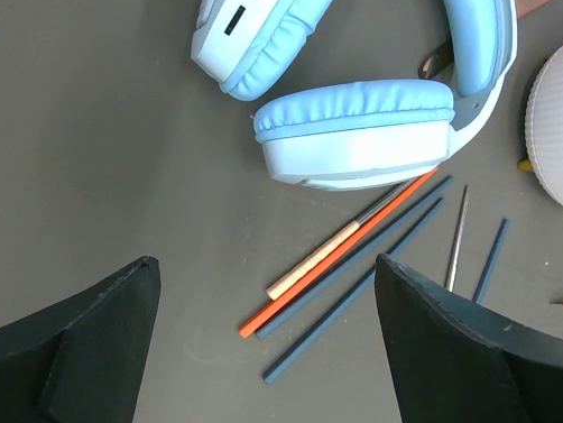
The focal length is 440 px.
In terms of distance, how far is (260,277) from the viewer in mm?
298

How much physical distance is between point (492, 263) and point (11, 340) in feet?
1.161

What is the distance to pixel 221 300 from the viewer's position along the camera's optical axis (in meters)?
0.290

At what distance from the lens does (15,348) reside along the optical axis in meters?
0.072

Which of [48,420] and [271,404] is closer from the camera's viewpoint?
[48,420]

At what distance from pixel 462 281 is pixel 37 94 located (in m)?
0.327

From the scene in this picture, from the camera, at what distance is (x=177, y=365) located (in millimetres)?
285

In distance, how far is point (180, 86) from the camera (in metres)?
0.273

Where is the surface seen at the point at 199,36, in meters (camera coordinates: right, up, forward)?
(-0.041, 0.087, 0.216)

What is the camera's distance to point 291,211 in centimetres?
30.1

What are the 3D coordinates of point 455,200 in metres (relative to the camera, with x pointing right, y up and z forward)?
(0.134, 0.009, 0.343)

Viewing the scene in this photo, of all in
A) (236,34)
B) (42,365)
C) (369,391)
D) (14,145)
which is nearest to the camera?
(42,365)

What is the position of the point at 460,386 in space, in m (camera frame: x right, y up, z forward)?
(0.034, -0.034, 0.085)

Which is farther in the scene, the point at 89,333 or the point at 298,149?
the point at 298,149

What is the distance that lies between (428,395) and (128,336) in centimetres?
7.7

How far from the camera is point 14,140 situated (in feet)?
0.806

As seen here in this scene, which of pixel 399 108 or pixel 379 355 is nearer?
pixel 399 108

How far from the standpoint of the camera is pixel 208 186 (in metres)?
0.282

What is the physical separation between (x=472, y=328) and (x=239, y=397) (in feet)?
0.805

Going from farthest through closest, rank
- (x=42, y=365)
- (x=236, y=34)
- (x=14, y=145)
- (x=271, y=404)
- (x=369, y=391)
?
(x=369, y=391) → (x=271, y=404) → (x=14, y=145) → (x=236, y=34) → (x=42, y=365)

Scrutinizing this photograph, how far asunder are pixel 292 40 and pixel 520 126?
239 millimetres

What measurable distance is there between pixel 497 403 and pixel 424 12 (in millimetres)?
315

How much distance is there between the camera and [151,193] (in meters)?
0.272
